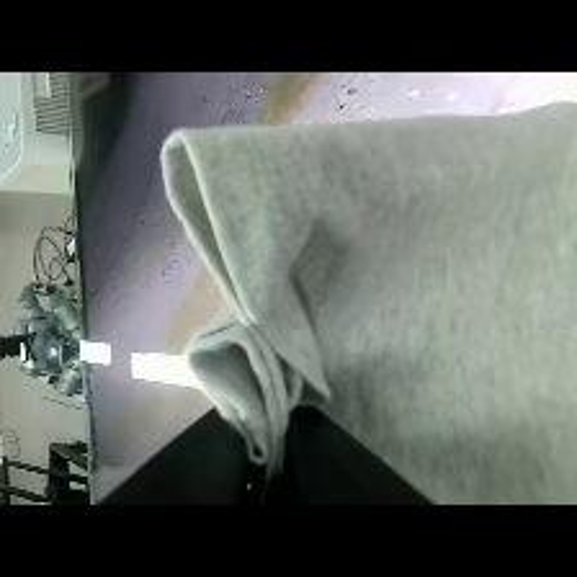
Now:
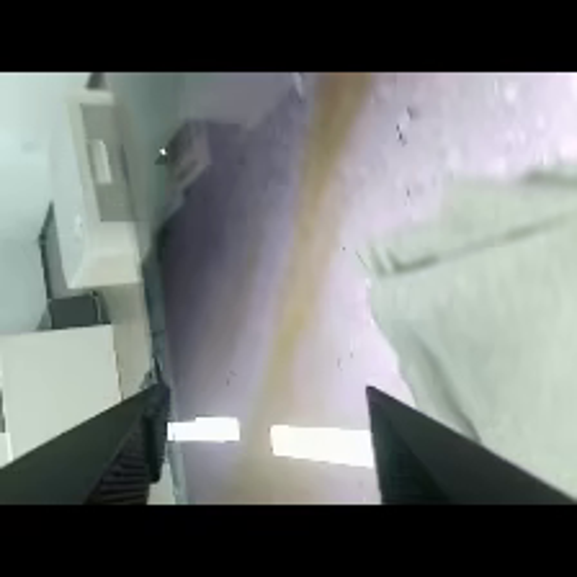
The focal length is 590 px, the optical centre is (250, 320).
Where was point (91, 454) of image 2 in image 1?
on the gripper
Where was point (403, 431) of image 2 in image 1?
on the gripper
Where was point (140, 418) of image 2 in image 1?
on the gripper
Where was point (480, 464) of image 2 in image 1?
on the gripper
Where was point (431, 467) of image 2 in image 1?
on the gripper
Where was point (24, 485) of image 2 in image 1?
on the gripper
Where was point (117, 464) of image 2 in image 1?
on the gripper
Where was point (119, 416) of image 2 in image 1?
on the gripper
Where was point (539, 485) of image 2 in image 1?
on the gripper
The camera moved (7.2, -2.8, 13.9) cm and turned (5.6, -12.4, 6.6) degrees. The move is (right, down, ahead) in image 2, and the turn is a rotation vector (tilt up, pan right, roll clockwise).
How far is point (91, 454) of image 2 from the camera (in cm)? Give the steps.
Same point in image 1: it moves with the camera, so can't triangulate
Depth ≈ 13.8 cm
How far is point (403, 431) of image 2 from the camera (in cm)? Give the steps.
Same point in image 1: it moves with the camera, so can't triangulate
Depth ≈ 16.0 cm
